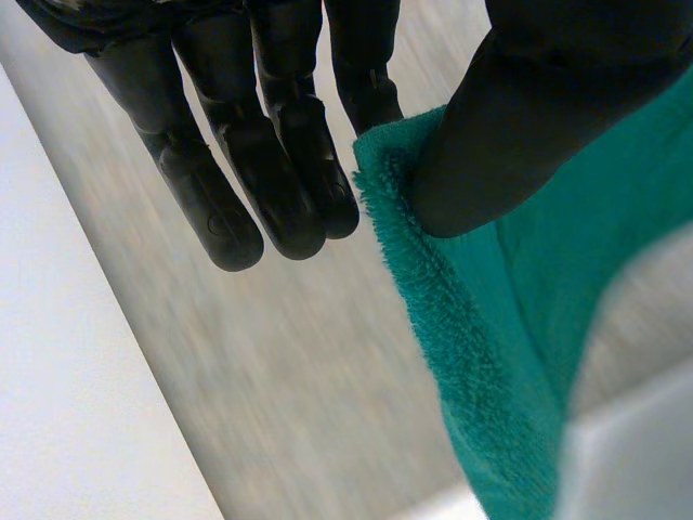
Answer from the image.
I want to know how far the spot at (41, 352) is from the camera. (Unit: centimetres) 50.3 cm.
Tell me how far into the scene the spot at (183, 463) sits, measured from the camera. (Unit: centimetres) 57.5 cm.
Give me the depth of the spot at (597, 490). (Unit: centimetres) 49.9 cm.
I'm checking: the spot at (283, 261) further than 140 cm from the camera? No.
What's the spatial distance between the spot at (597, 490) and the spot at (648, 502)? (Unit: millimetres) 52 mm.
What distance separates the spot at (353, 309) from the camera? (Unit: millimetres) 614 mm.
